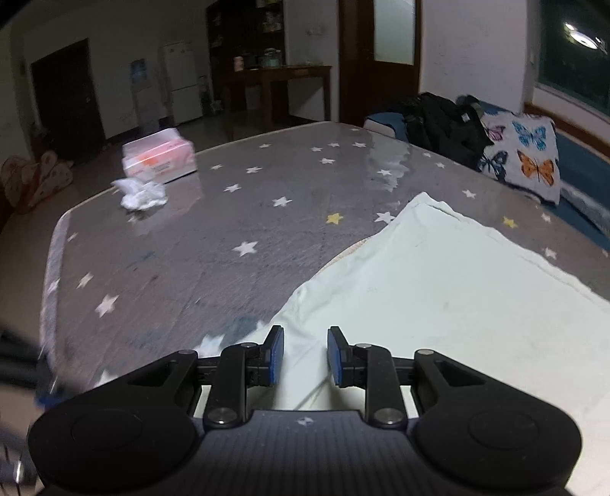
Say the depth of the spot at (156, 302). Use mm.
234 millimeters

Could you tell me how far apart the spot at (75, 158) and the spot at (392, 294) really are in mm?
5028 millimeters

How far from the camera would you say the spot at (392, 294) is in mm?
235 millimeters

Say whether the spot at (75, 158) is located less than 6200 millimeters from the camera that shot this.
yes

Determine whether the spot at (97, 114) is positioned at a distance of less than 2300 millimeters from the camera.
no

